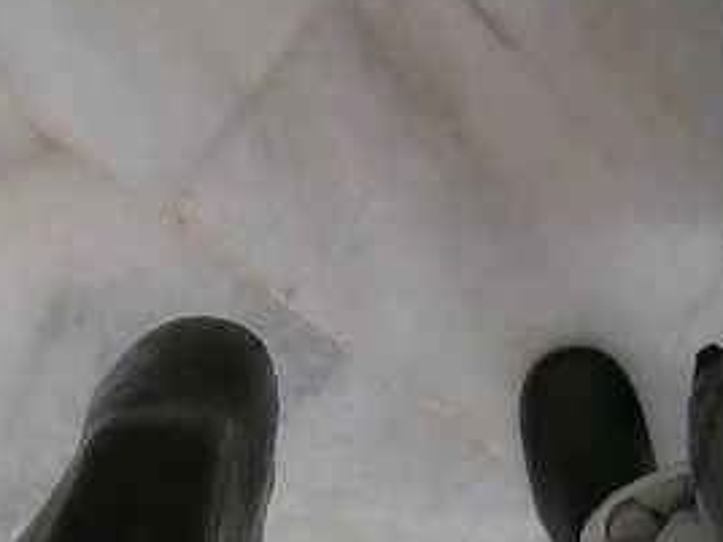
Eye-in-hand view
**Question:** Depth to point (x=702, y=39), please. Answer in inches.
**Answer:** Somewhere near 25.2 in.

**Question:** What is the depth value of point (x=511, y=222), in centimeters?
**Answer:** 65.2 cm from the camera.

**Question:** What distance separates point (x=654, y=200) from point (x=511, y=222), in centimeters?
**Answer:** Somewhere around 8.6 cm.

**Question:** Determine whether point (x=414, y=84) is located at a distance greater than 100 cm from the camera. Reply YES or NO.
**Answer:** NO

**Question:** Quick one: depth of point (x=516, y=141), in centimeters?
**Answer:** The camera is 65.1 cm from point (x=516, y=141).

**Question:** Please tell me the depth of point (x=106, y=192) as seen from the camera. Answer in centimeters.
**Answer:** Estimated at 67.2 cm.

